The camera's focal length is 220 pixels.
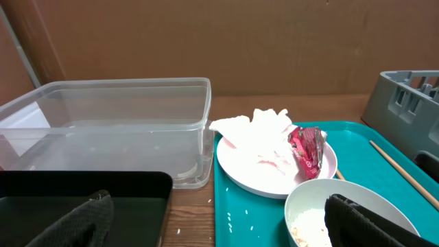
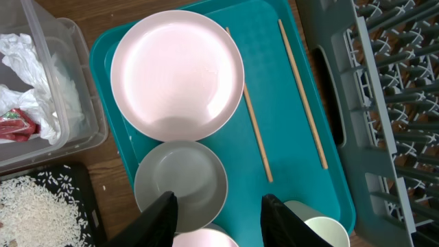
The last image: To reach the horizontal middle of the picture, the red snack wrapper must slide right.
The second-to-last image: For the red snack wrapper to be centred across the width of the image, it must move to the left.
